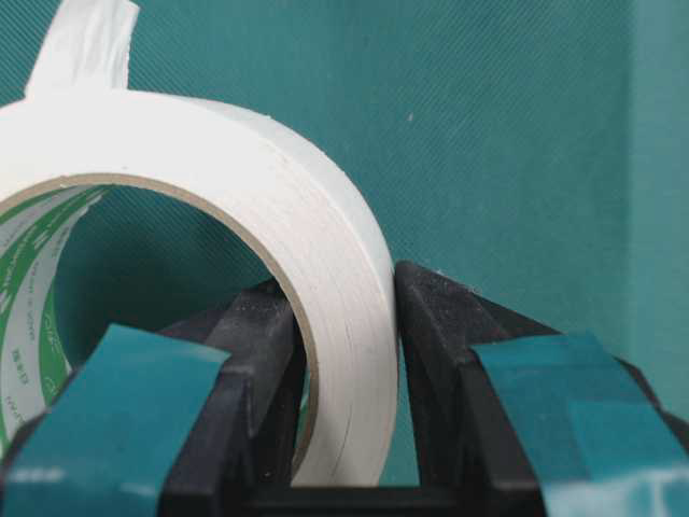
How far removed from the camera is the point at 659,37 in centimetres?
21.3

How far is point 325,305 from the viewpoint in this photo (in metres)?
0.120

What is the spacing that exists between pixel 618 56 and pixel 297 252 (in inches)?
5.84

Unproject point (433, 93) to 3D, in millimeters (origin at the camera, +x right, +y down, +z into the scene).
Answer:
(31, -49, 208)

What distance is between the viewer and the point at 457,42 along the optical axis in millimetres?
208

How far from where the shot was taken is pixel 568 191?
21.6 centimetres

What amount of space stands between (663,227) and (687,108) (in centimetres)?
3.8

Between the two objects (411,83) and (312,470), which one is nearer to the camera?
(312,470)

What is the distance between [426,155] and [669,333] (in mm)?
97

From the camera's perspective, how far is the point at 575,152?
0.216 m

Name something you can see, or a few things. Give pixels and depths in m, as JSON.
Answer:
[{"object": "duct tape", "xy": [216, 162], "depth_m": 0.114}]

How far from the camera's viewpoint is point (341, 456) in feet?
0.420

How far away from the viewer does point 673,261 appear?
21.8cm

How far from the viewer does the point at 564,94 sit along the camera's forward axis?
21.3 cm

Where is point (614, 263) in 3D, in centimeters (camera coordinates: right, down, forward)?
(8.9, 0.3, 21.7)

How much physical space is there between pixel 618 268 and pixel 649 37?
0.240ft

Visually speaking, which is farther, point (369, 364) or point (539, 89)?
point (539, 89)
